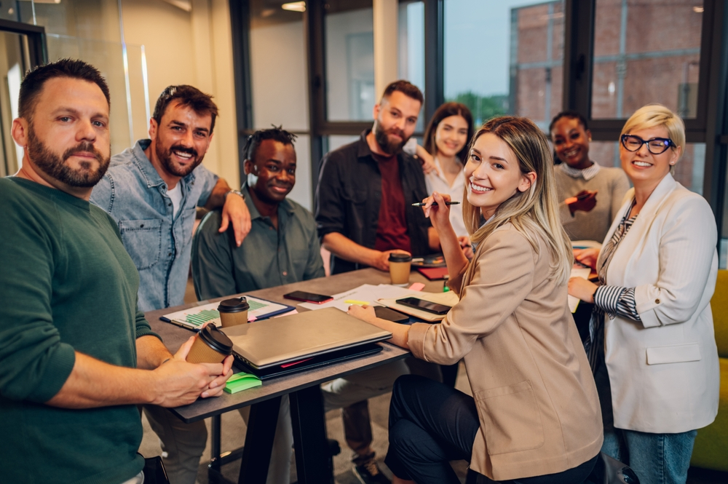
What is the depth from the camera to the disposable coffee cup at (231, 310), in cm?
155.2
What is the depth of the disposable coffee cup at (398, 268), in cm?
217.2
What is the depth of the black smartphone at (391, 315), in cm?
169.9
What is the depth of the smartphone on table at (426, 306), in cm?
178.8
